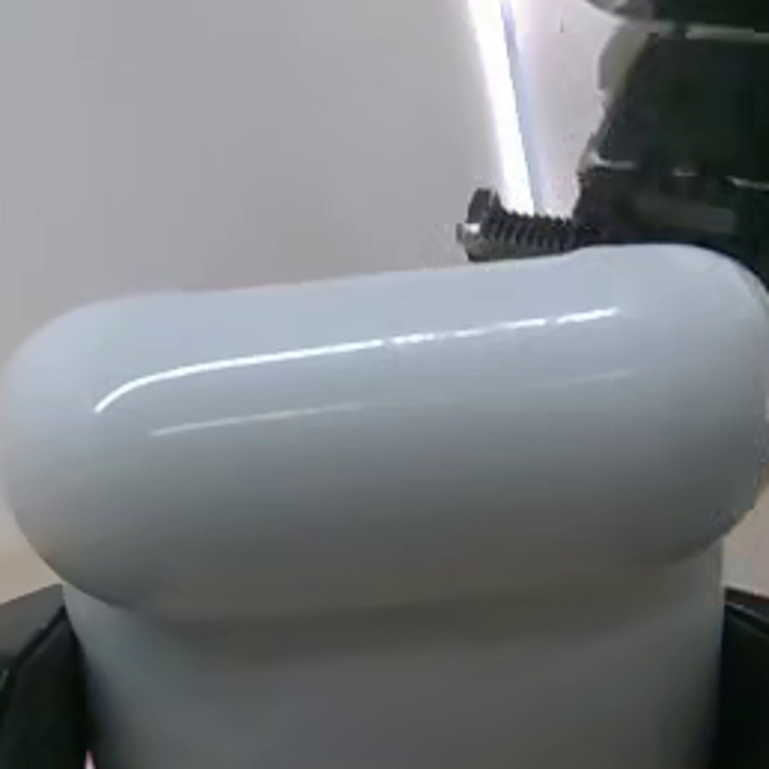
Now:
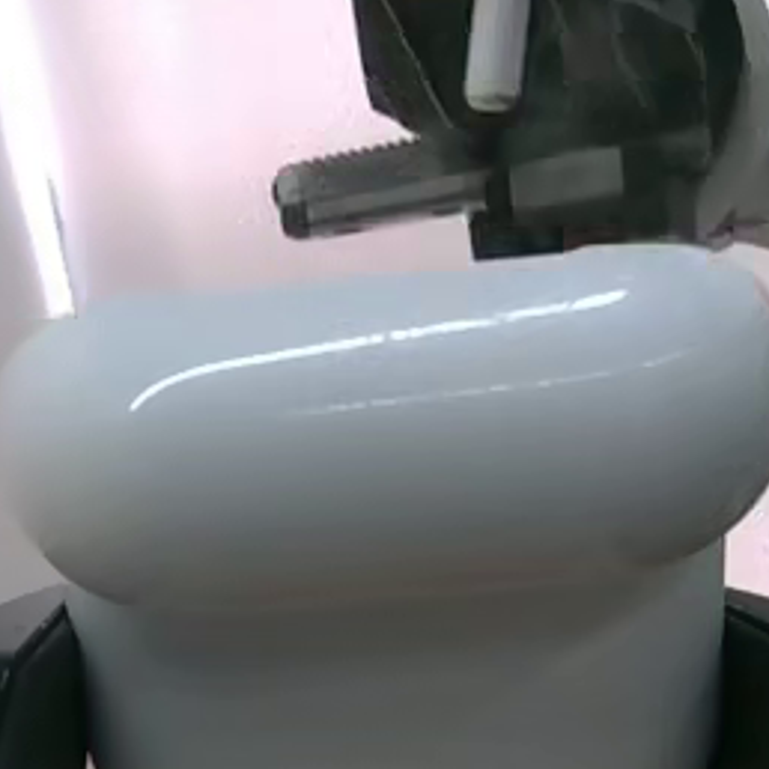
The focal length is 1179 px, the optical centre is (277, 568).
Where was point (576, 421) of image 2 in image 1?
moved
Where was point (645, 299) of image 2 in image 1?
on the gripper
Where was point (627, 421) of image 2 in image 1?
moved
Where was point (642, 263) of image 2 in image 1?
on the gripper
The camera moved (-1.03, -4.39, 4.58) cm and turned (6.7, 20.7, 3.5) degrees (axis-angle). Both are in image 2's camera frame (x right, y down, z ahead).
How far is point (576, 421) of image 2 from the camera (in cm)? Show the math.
Match in image 1: it moved, so can't triangulate
Depth ≈ 7.3 cm
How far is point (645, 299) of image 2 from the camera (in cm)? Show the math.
Match in image 1: it moves with the camera, so can't triangulate
Depth ≈ 7.5 cm
